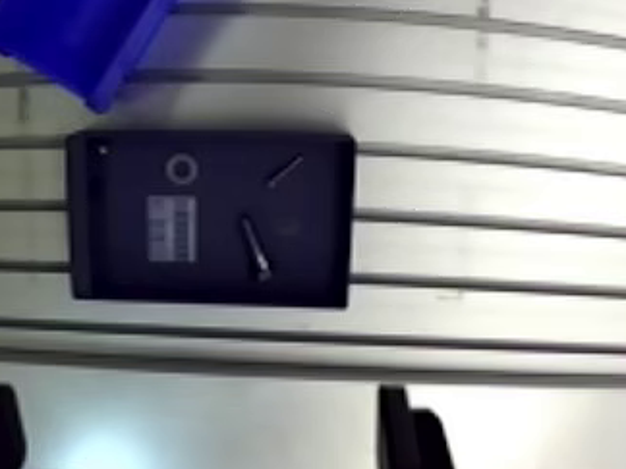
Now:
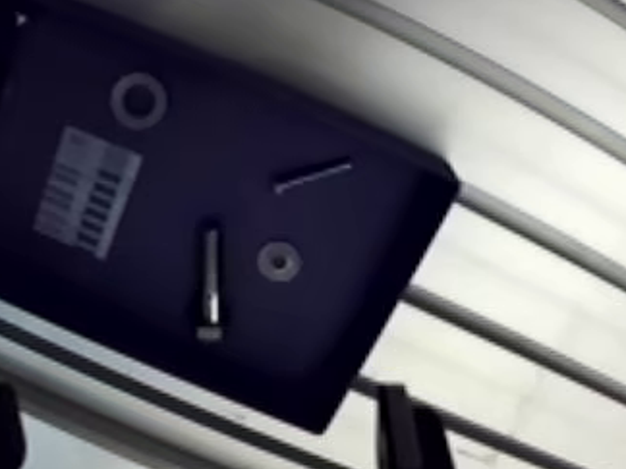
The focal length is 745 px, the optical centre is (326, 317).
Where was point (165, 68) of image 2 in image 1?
[188, 146]
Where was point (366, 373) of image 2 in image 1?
[354, 270]
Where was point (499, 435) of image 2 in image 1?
[457, 278]
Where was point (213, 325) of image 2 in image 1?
[265, 270]
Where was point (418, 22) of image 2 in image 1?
[304, 71]
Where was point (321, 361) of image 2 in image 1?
[330, 272]
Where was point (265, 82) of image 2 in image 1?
[240, 133]
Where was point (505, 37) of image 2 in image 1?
[351, 58]
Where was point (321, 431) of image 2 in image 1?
[345, 305]
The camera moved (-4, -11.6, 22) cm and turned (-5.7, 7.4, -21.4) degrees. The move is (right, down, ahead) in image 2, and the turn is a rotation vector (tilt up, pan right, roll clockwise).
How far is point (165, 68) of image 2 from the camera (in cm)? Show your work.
Same point in image 1: (188, 146)
Lens distortion: too large to triangulate
Depth by eye ≈ 27.6 cm
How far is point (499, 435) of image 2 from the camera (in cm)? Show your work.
Same point in image 1: (457, 278)
Lens distortion: small
Corrected for the turn = (457, 278) rotated by (5.7, -7.4, 21.4) degrees = (381, 238)
Parallax in y = 238 − 435 = -197 px
Pixels from centre = 238 − 317 = -79 px
Depth = (focal length × move down − pixels from centre × move ahead) / parallax = (745 × (-11.6) − (-79) × 22) / (-197) = (-8642 − (-1738)) / (-197) = -6904 / (-197) = 35.0 cm
